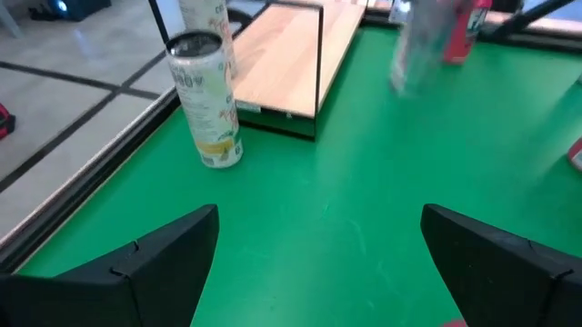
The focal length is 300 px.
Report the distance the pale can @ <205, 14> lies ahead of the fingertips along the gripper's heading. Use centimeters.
29.0 cm along the approach axis.
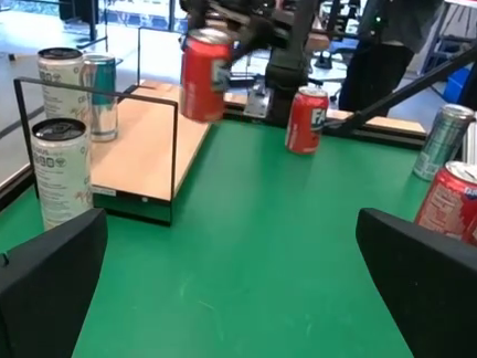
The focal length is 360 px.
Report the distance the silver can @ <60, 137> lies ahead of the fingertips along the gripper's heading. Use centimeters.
24.9 cm along the approach axis.
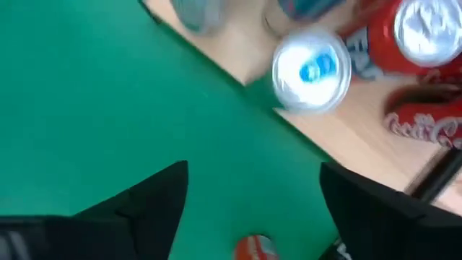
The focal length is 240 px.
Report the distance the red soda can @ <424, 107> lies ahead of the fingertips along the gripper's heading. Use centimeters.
13.1 cm along the approach axis.
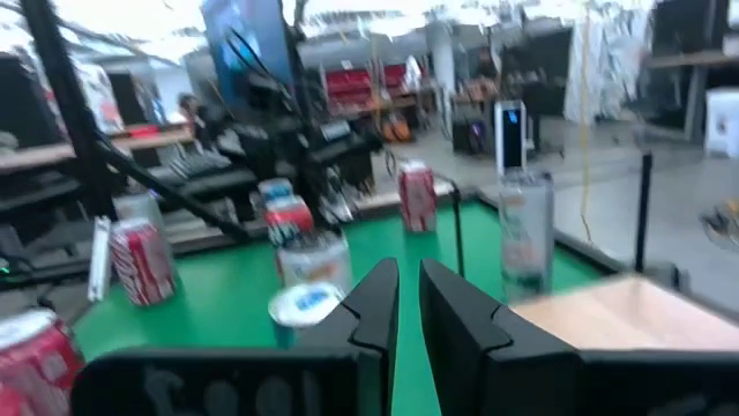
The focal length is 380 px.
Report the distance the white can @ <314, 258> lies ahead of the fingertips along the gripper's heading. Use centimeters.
15.6 cm along the approach axis.
